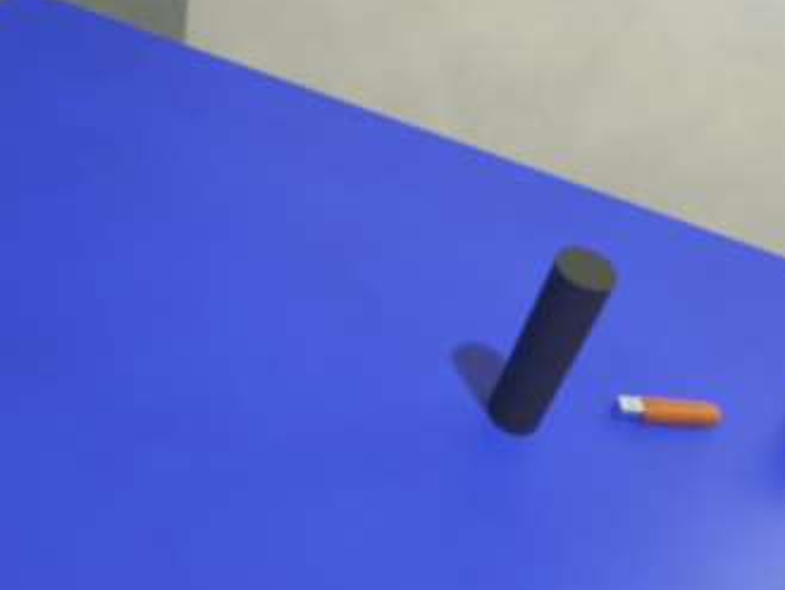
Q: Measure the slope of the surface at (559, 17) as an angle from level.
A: roughly 90 degrees
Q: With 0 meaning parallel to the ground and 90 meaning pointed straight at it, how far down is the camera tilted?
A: roughly 41 degrees
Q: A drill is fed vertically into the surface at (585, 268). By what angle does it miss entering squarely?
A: roughly 0 degrees
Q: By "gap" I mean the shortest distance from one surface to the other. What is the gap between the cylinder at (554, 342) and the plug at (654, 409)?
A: roughly 3.9 cm
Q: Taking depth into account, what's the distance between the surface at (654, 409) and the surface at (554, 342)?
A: roughly 8.9 cm
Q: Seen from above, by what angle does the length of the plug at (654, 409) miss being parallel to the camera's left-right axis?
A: roughly 5 degrees
